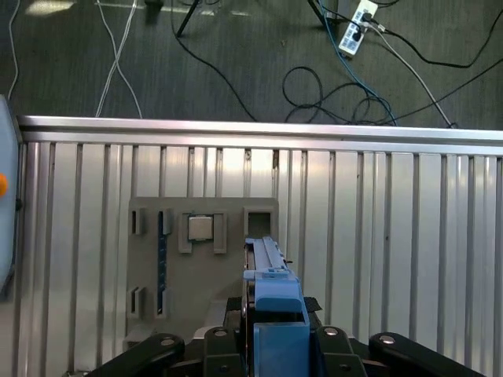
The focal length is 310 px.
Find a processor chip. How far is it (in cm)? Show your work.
Position in the image: (200, 228)
Endpoints: (200, 215), (200, 240)
Span in pixels = 240 - 215 = 25 px
Real span ≈ 3.4 cm
Depth = focal length · real span / span in pixels = 310 · 3.4 / 25 = 42.2 cm
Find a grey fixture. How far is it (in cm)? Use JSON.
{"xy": [259, 221], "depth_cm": 41.9}
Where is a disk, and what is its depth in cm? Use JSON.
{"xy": [266, 254], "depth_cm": 19.1}
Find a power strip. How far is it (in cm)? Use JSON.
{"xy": [353, 28], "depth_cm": 127.5}
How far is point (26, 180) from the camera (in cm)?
44.2
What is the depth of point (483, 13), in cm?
130.9
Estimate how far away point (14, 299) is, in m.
0.438
